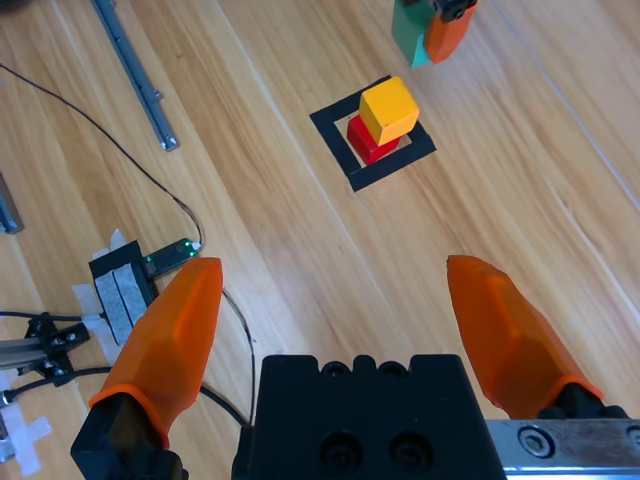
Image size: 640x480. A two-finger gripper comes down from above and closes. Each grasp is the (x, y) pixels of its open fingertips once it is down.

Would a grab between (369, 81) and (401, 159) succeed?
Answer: Yes

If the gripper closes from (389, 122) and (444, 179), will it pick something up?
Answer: No

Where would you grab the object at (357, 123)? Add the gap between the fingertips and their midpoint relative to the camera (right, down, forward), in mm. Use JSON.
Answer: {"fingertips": [[357, 92], [410, 148]], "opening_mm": 76, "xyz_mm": [62, -124, 379]}

